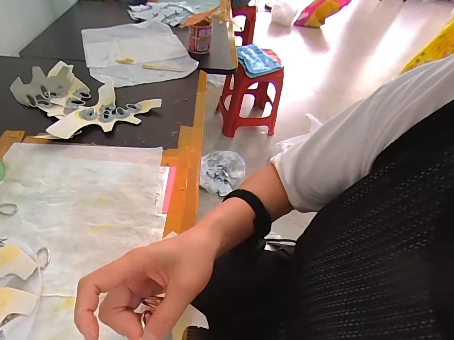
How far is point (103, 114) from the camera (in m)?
0.487
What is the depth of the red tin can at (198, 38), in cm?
70.1
